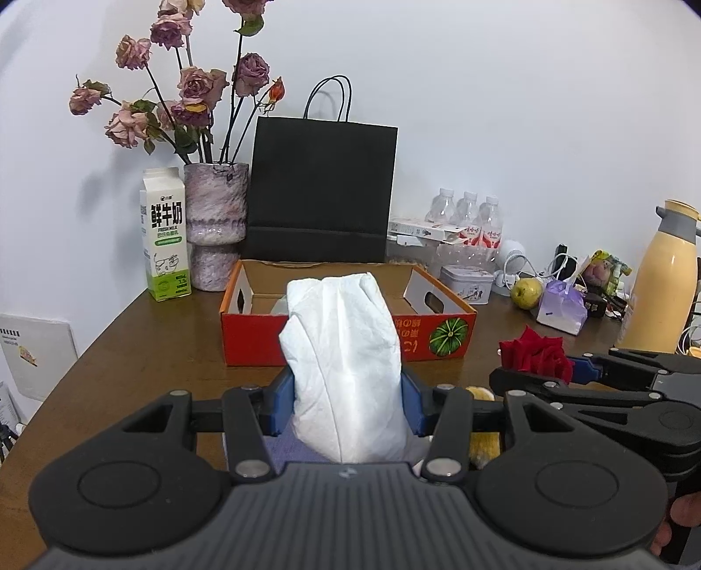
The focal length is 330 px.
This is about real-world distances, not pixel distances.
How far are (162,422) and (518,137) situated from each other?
2.797ft

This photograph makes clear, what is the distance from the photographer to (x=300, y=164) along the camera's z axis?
0.527 metres

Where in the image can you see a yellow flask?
(662,281)

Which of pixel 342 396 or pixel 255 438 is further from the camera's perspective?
pixel 342 396

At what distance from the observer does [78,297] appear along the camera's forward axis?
63.7 centimetres

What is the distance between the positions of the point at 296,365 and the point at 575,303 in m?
0.611

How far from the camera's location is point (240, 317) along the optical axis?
34.2 cm

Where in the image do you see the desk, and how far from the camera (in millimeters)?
[132,351], 360 millimeters

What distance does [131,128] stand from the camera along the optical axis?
358 mm

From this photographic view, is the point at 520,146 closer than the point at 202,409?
No

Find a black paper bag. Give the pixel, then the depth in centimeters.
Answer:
(322, 193), 54.8 centimeters

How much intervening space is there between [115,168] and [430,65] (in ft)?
2.414

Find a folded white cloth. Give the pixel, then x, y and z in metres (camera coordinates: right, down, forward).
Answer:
(346, 364), at (-0.001, 0.031, 0.138)

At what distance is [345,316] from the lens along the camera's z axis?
0.498 feet

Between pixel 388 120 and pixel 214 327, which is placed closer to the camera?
pixel 214 327

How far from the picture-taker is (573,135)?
0.666 m

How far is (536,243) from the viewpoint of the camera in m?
0.767

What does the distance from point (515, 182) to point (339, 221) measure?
47.0 cm

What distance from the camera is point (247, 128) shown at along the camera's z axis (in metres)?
0.577

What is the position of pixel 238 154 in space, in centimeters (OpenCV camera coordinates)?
(-22.6, -28.1, 60.0)

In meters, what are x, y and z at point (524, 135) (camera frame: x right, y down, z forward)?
(0.433, -0.387, 0.657)
